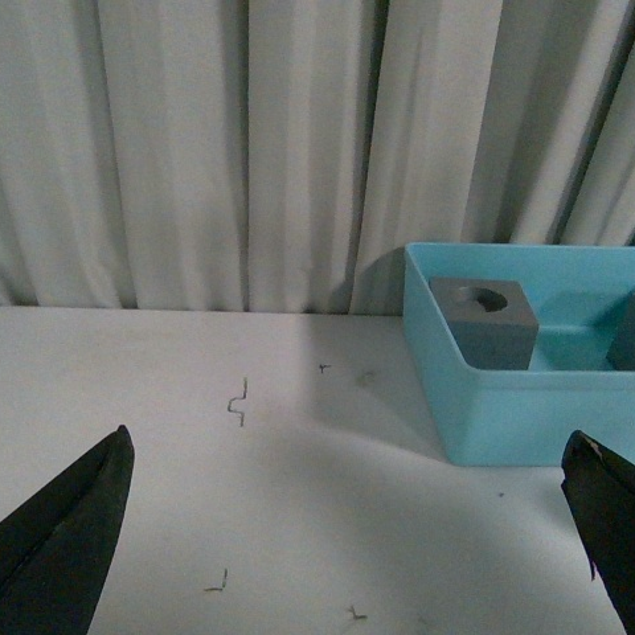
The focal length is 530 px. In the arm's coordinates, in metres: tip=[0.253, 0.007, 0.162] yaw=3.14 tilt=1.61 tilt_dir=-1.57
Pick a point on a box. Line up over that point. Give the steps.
Box: at (499, 417)
Where the gripper would land: below the picture
Gap right in the picture ≈ 0.157 m
Gap up in the picture ≈ 0.239 m
Picture right, in the arm's axes = (cos(yaw), sin(yaw)) = (cos(3.14), sin(3.14)) = (-1.000, 0.002)
Picture up, in the arm's axes = (-sin(yaw), cos(yaw)) = (-0.002, -1.000)
Move = gap right · picture right + gap up · picture up = 0.157 · (-1.000, 0.002) + 0.239 · (-0.002, -1.000) = (-0.157, -0.239) m
New position = tip + move = (0.253, 0.007) + (-0.157, -0.239) = (0.096, -0.232) m
Length of the move = √((-0.157)² + (-0.239)²) = 0.286 m
Already lined up (within 0.02 m)? 0.286 ≥ 0.02, so no
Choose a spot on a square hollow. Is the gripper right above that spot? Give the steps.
Square hollow: at (488, 314)
Where the gripper would land: below the picture
Gap right in the picture ≈ 0.176 m
Gap up in the picture ≈ 0.344 m
Picture right, in the arm's axes = (cos(yaw), sin(yaw)) = (cos(3.14), sin(3.14)) = (-1.000, 0.002)
Picture up, in the arm's axes = (-sin(yaw), cos(yaw)) = (-0.002, -1.000)
Move = gap right · picture right + gap up · picture up = 0.176 · (-1.000, 0.002) + 0.344 · (-0.002, -1.000) = (-0.177, -0.344) m
New position = tip + move = (0.253, 0.007) + (-0.177, -0.344) = (0.076, -0.337) m
Length of the move = √((-0.177)² + (-0.344)²) = 0.387 m
Lined up (within 0.02 m)? 0.387 ≥ 0.02, so no
